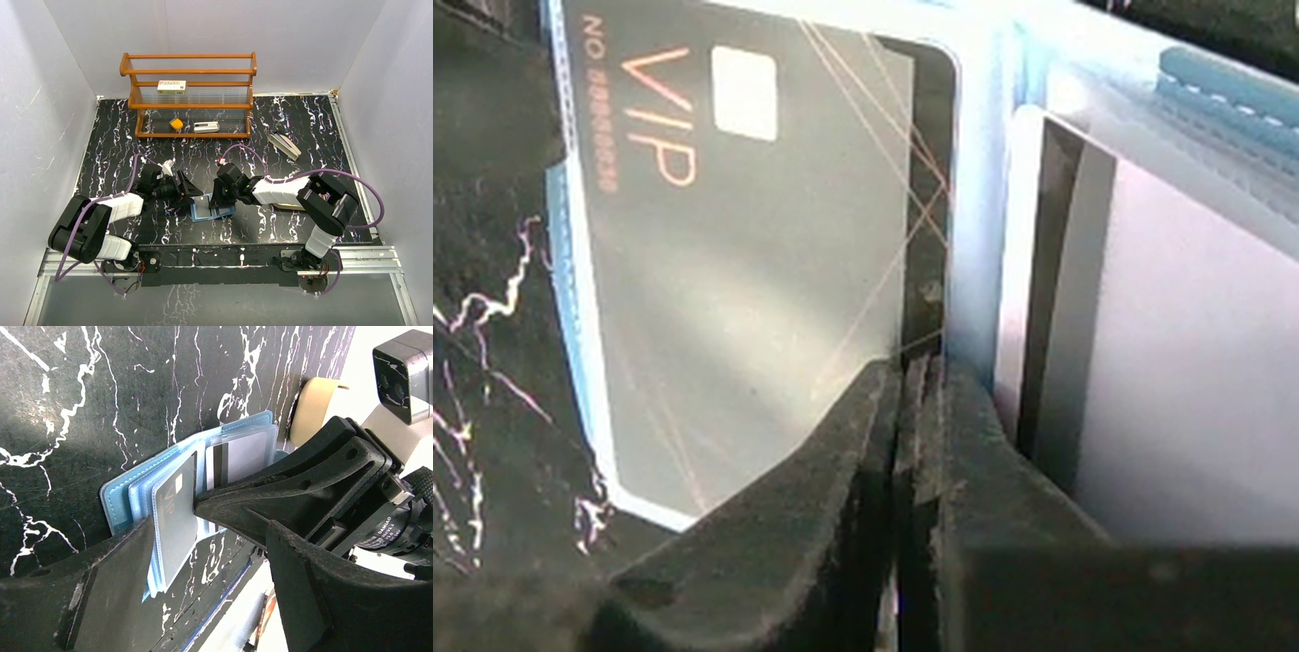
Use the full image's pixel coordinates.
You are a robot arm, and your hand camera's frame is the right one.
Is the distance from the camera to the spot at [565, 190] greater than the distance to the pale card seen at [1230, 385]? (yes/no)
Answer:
yes
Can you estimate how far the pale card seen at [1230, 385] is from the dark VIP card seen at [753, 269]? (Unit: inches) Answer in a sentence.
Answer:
The 3D distance between the dark VIP card seen at [753, 269] and the pale card seen at [1230, 385] comes to 2.8 in.
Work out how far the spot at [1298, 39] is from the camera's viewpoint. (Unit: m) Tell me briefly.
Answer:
The spot at [1298, 39] sits 0.106 m from the camera.
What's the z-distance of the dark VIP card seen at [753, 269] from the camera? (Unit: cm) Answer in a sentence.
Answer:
Relative to the camera, the dark VIP card seen at [753, 269] sits at a depth of 15.2 cm.
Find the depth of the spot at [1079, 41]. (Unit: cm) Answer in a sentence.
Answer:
From where the picture was taken, the spot at [1079, 41] is about 11.5 cm away.
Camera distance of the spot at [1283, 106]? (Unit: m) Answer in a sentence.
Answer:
The camera sees the spot at [1283, 106] at a depth of 0.102 m.
